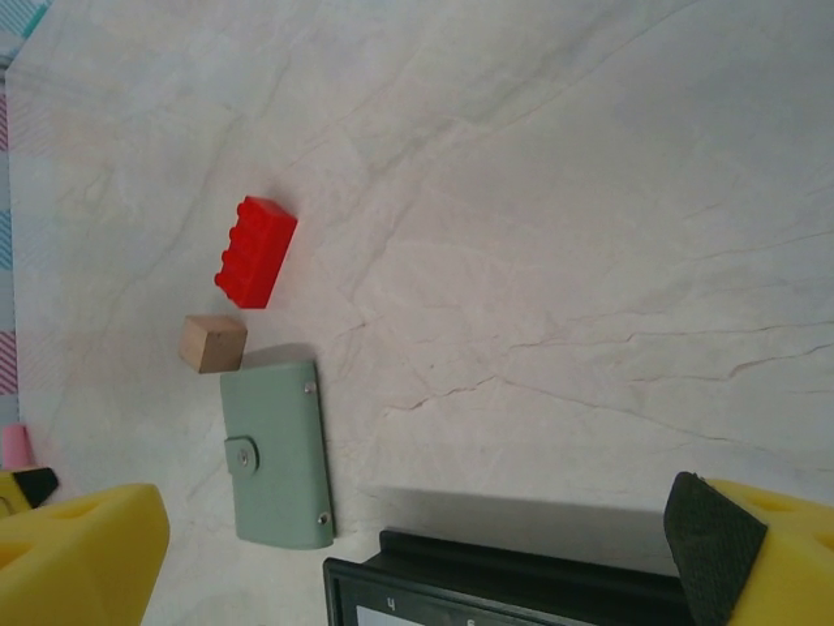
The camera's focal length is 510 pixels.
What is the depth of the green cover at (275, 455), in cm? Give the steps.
True span ~ 10.5 cm
Opposite edges: (265, 366), (286, 547)
Span in the image = sqrt((286 - 265)**2 + (547 - 366)**2) = 182 px
Distance from the camera = focal length * true span / span in the image = 510 * 10.5 / 182 = 29.4 cm
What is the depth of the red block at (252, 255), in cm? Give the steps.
True span ~ 6.8 cm
Opposite edges: (235, 303), (272, 200)
Span in the image = sqrt((272 - 235)**2 + (303 - 200)**2) = 109 px
Distance from the camera = focal length * true span / span in the image = 510 * 6.8 / 109 = 31.8 cm
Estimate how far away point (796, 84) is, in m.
0.161
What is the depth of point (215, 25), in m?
0.369
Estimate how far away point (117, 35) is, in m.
0.472
